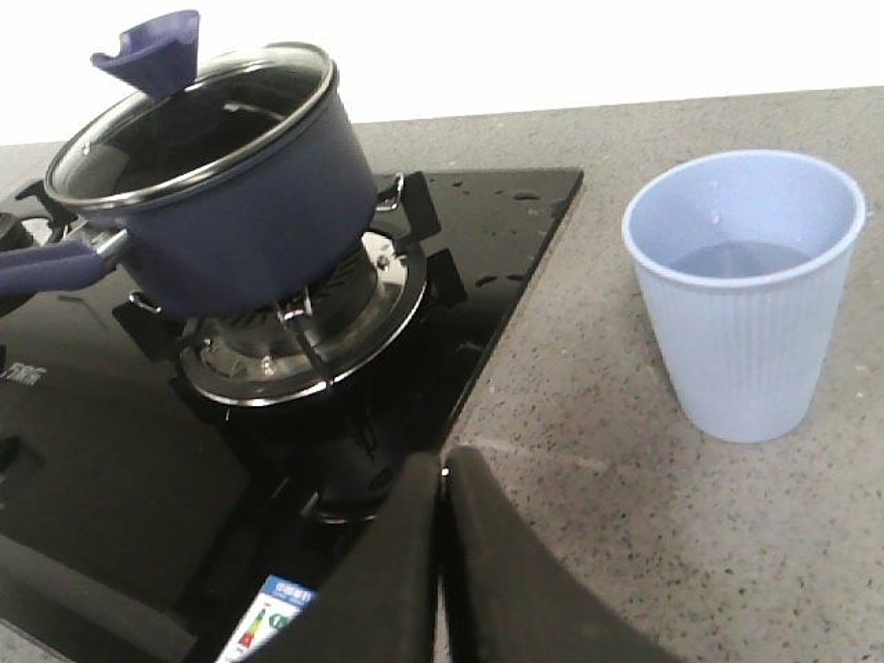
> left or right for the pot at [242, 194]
left
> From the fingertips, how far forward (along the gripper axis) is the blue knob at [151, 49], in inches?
~10.7 inches
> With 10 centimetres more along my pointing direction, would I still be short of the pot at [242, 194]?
yes
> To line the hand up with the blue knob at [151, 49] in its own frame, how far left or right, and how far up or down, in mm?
left: 145 millimetres / up: 77 millimetres
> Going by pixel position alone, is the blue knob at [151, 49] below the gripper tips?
no
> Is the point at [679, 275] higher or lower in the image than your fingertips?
higher
